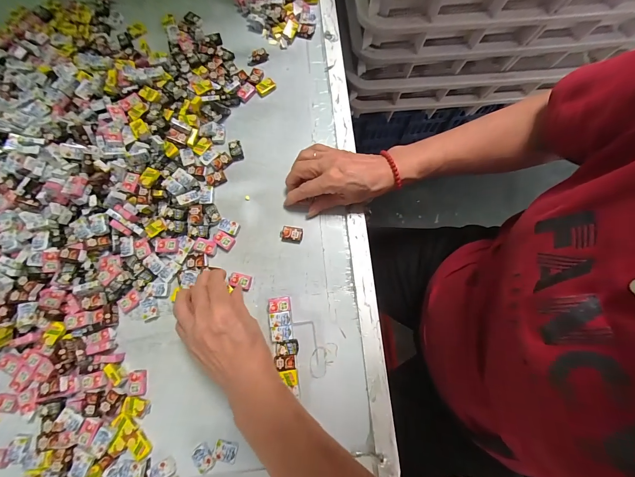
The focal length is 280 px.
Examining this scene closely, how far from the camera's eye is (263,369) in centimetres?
25.0

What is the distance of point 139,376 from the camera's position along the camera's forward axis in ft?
1.077

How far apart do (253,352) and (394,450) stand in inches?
8.29

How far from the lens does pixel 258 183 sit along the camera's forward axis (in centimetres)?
38.7

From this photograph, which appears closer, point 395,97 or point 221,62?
point 221,62

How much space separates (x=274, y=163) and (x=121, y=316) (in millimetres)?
278

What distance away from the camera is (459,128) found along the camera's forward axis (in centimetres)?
34.3

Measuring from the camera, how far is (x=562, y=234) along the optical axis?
0.690 ft

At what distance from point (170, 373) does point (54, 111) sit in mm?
380

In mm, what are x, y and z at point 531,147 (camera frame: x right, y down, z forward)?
(233, -99, 305)

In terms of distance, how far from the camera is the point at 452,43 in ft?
1.733

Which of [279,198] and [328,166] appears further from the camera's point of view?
[279,198]

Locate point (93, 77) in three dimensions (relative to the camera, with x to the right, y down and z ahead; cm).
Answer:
(-32.5, -23.2, 40.7)

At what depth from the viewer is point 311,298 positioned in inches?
13.97

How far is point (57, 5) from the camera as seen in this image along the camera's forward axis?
451 millimetres

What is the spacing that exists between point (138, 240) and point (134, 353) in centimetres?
13.9

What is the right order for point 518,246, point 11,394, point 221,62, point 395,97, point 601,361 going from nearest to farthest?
point 601,361, point 518,246, point 11,394, point 221,62, point 395,97

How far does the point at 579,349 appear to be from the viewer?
188 millimetres

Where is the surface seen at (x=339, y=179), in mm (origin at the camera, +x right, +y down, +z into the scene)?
(26, -68, 326)

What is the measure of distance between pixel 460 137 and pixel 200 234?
1.128ft

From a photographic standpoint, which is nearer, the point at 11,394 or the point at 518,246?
the point at 518,246

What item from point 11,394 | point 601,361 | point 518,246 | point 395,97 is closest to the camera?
point 601,361

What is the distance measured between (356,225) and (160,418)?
325mm
